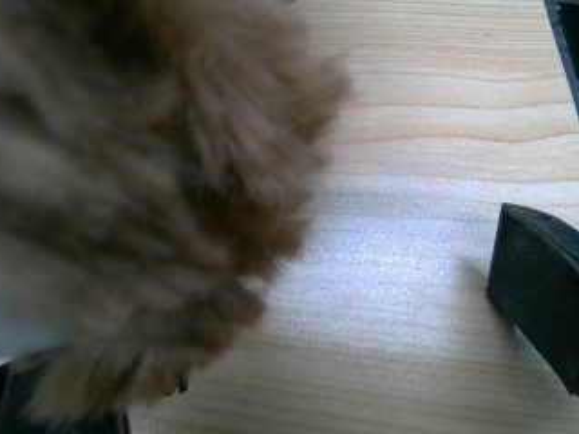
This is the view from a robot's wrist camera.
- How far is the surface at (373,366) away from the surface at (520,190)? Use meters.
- about 0.069 m
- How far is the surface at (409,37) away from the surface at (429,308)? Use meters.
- about 0.105 m
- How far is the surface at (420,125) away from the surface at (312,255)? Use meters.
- about 0.058 m
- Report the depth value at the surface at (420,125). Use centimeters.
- about 12.7 cm
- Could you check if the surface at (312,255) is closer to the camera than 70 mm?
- no
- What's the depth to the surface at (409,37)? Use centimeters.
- about 14.7 cm
